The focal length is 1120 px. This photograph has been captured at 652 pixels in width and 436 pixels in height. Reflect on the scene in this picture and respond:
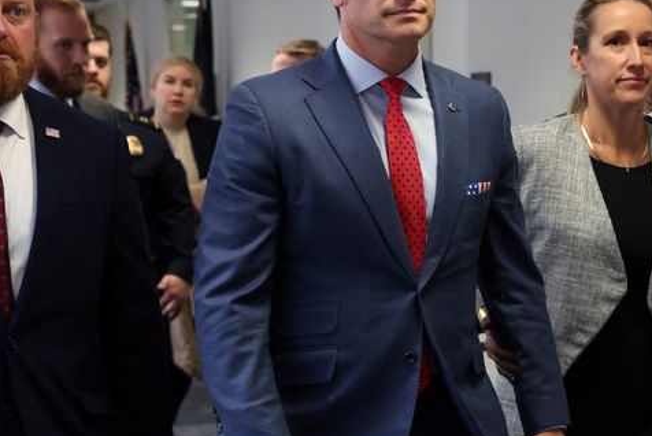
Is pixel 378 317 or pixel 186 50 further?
pixel 186 50

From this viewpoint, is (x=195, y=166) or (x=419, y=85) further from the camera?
(x=195, y=166)

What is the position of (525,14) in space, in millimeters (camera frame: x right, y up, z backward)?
(969, 989, -5402)

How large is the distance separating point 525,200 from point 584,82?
326mm

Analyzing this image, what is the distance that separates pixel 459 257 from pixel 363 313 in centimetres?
21

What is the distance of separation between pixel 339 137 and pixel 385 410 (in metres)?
0.45

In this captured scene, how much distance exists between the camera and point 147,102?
13.9 m

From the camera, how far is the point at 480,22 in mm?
5870

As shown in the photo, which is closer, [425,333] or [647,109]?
[425,333]

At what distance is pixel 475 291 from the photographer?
1975 mm

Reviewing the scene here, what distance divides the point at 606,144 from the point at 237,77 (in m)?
8.55

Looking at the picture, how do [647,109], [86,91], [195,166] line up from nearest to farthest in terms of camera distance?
[647,109]
[86,91]
[195,166]

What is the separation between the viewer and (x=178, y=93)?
5242mm

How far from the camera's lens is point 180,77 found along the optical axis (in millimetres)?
5266

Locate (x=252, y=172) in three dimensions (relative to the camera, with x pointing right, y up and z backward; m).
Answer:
(-0.12, 0.07, -1.80)

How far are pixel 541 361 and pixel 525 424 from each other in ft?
0.39

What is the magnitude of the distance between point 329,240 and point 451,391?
326mm

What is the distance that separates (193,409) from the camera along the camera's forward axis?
6240 millimetres

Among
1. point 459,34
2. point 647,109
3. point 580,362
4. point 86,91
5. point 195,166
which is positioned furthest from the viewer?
point 459,34

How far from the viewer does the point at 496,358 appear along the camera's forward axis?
2.14 meters

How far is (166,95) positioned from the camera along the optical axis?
5.24m

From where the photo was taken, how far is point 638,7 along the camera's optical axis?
2338 millimetres

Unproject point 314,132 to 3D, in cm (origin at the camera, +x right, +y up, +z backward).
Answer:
(-2, 14, -183)
